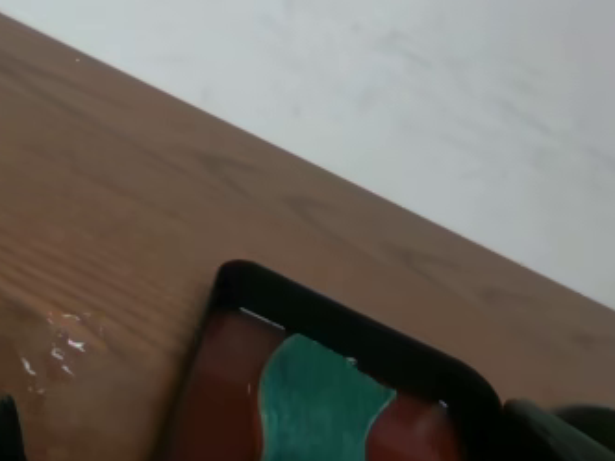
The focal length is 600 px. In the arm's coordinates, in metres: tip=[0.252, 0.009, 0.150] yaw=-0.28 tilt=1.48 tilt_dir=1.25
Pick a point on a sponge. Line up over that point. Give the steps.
Sponge: pixel (308, 436)
Where the gripper would land: below the picture
Offset right in the picture ≈ 0.099 m
Offset up in the picture ≈ 0.138 m
Picture right, in the arm's axes = (cos(yaw), sin(yaw)) = (cos(-0.28), sin(-0.28)) = (0.961, -0.276)
Picture up, in the arm's axes = (-sin(yaw), cos(yaw)) = (0.276, 0.961)
Move = offset right * picture right + offset up * picture up = 0.099 * (0.961, -0.276) + 0.138 * (0.276, 0.961) = (0.133, 0.105) m
Target = tip + move = (0.252, 0.009) + (0.133, 0.105) = (0.385, 0.114) m
Length of the move = sqrt(0.133^2 + 0.105^2) = 0.169 m
Lined up already (within 0.02 m)? 0.169 >= 0.02, so no
